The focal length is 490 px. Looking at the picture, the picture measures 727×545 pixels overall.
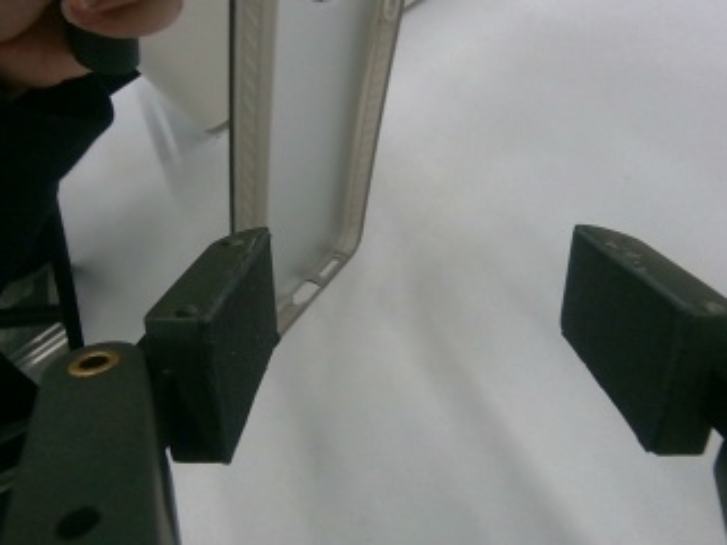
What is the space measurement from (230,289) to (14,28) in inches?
6.22

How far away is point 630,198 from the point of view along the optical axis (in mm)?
217

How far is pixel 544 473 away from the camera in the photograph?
0.174 m

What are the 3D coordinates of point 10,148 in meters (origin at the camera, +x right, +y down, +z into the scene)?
(-0.147, -0.052, 0.211)

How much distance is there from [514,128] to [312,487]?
0.676 ft

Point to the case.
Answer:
[296,146]

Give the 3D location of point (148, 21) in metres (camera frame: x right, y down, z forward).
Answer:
(-0.077, -0.090, 0.179)

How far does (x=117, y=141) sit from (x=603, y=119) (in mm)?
369

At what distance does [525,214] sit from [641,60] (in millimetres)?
114

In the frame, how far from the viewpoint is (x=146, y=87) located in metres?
0.445

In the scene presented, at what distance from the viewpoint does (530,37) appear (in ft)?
0.982

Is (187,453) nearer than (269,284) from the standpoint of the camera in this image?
Yes

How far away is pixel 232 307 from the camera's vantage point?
84 mm

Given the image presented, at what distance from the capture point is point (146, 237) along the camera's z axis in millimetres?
335

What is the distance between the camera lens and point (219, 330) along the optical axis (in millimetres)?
77

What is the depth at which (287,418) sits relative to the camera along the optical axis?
224mm

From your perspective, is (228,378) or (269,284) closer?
(228,378)
